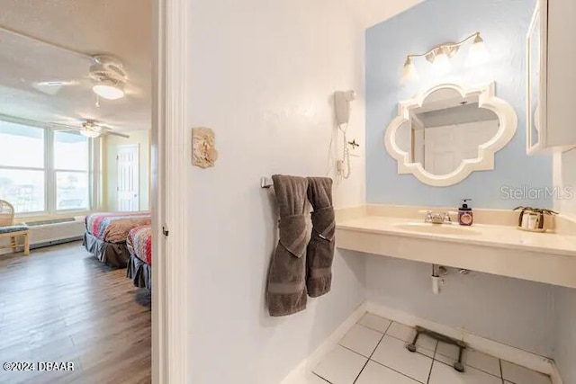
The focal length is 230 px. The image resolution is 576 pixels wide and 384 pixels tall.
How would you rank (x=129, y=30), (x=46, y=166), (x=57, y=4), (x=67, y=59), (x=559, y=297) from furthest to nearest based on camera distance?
1. (x=46, y=166)
2. (x=67, y=59)
3. (x=129, y=30)
4. (x=57, y=4)
5. (x=559, y=297)

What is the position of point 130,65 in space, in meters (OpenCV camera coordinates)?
(-1.57, -1.26, 2.33)

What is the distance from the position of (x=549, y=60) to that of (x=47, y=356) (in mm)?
3059

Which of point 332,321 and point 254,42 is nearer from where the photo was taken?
point 254,42

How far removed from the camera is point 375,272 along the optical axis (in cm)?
200

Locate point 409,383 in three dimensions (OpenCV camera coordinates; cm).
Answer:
(66, 105, 128)

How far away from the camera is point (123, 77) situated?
2.51m

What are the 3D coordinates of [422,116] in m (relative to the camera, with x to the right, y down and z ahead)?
(1.05, -0.59, 1.82)

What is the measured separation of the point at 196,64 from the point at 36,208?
574 cm

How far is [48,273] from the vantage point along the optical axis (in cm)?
286

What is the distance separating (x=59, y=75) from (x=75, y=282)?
89.0 inches

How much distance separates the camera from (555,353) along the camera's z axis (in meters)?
1.31

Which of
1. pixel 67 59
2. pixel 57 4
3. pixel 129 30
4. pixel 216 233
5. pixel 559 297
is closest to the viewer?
pixel 216 233

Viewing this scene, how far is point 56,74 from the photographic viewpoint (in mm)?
2490

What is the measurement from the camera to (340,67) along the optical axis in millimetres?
1710

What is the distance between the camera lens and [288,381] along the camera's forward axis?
1.26 meters

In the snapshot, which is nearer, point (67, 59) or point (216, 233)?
point (216, 233)

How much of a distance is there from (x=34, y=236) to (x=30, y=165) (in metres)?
1.34

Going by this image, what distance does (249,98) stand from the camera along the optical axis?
3.42 ft

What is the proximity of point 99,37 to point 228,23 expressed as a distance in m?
1.65

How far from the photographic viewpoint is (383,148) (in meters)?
1.98

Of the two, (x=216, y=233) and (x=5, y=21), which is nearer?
(x=216, y=233)

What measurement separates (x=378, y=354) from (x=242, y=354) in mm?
981
